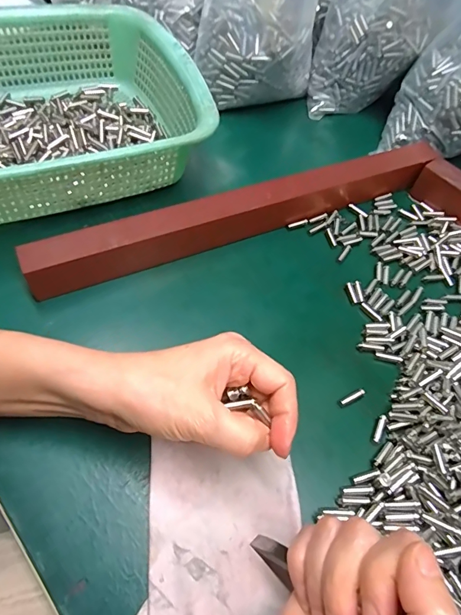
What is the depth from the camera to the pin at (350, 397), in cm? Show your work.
Edges: (339, 405), (365, 390)
Physical span across the view ≈ 2.2 cm
Apparent span = √((365 − 339)² + (405 − 390)²) = 30 px
Focal length ≈ 410 px
Depth = focal length × physical span ÷ apparent span = 410 × 2.2 ÷ 30 = 30.1 cm
